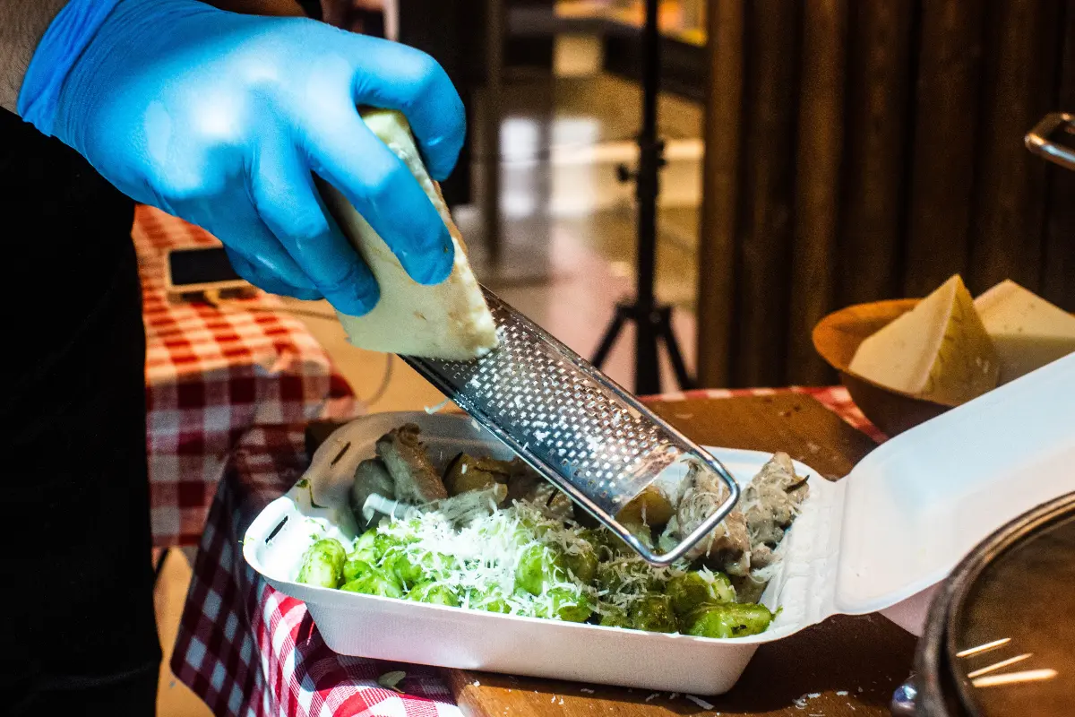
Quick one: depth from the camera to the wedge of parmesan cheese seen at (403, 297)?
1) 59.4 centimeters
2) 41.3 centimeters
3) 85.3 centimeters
3
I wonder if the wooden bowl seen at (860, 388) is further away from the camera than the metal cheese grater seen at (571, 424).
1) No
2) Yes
2
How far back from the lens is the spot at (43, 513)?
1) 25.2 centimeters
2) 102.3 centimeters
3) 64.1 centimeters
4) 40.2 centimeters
2
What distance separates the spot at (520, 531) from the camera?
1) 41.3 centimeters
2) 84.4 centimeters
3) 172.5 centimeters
2
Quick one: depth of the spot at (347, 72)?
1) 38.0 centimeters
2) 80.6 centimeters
2
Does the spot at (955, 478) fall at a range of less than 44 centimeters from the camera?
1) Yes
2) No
2
